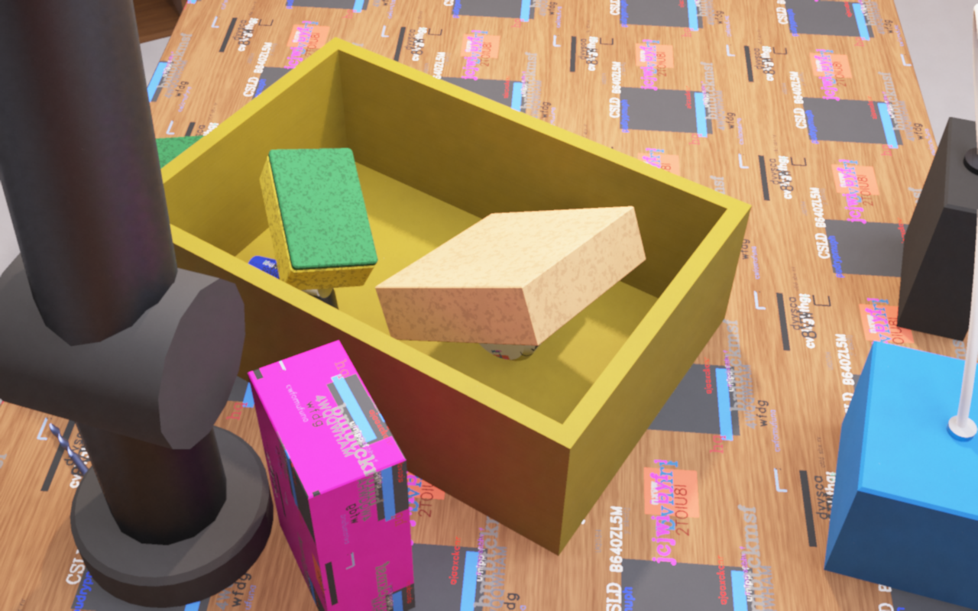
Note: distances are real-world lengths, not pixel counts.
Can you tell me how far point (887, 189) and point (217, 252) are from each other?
0.596m

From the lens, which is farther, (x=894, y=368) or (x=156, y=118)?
(x=156, y=118)

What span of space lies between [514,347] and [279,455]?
0.816 feet

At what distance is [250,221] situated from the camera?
37.92 inches

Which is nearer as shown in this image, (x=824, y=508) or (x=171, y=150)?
(x=824, y=508)

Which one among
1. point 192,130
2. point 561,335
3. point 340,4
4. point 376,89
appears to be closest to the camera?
point 561,335

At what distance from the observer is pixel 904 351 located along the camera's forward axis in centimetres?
78.0

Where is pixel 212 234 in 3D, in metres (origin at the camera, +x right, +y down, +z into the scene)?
(-0.220, -0.056, 0.926)

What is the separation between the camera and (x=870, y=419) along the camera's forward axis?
740 mm

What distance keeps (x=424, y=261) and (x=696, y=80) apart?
17.72 inches

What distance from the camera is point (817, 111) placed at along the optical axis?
111.6 centimetres

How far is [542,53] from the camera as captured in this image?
46.29 inches

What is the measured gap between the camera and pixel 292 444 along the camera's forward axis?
0.639 metres

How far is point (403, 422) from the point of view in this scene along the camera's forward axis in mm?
784

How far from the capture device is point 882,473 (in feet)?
2.333

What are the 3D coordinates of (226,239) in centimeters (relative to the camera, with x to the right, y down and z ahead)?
(-21.2, -5.4, 94.5)

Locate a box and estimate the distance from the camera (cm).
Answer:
(336,482), 62.2 cm

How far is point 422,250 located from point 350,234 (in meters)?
0.133
